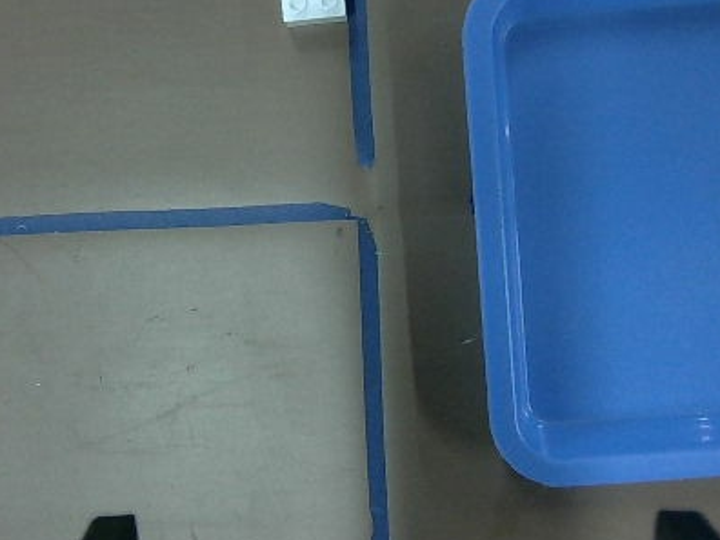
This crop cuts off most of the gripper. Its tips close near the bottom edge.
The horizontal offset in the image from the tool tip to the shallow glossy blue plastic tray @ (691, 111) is 17.4 cm right.
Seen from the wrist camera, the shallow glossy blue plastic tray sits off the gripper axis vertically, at 8.4 cm up.
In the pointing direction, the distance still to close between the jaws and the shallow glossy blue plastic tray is 28.8 cm.
